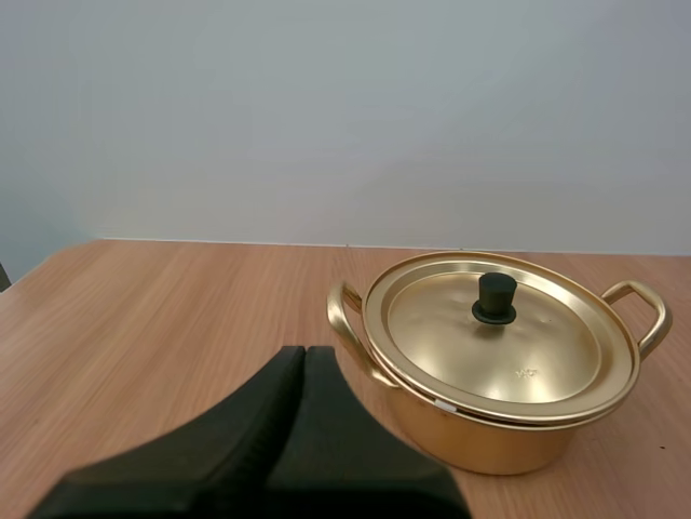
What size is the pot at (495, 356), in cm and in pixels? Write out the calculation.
Actual span ≈ 16.1 cm
Edge pixels: (338, 334), (630, 390)
Apparent span = sqrt((630 - 338)^2 + (390 - 334)^2) = 297 px
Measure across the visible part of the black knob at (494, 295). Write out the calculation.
Actual span ≈ 3.2 cm
Edge pixels: (493, 324), (495, 273)
Apparent span = sqrt((495 - 493)^2 + (324 - 273)^2) = 51 px
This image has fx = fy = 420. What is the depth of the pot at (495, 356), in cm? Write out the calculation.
Depth = focal length * actual span / apparent span = 420 * 16.1 / 297 = 22.8 cm
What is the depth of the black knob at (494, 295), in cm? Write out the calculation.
Depth = focal length * actual span / apparent span = 420 * 3.2 / 51 = 26.4 cm
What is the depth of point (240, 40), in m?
0.408
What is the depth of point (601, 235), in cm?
49.7
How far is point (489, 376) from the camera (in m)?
0.233
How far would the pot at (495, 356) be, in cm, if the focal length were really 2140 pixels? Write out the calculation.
Depth = focal length * actual span / apparent span = 2140 * 16.1 / 297 = 116.0 cm
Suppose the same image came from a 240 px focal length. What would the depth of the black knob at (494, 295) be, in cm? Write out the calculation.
Depth = focal length * actual span / apparent span = 240 * 3.2 / 51 = 15.1 cm
